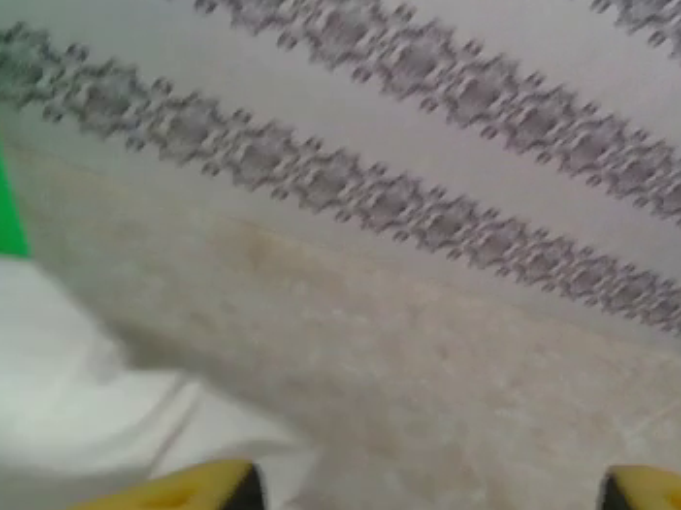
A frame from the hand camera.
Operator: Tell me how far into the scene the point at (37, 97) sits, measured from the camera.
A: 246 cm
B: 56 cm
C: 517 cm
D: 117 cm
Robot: B
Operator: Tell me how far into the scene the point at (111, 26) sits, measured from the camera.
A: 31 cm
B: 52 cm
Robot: B
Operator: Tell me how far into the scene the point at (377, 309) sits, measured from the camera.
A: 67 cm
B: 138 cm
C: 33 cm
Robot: A
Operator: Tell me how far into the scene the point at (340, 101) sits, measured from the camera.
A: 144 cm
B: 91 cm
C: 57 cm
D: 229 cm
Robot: C
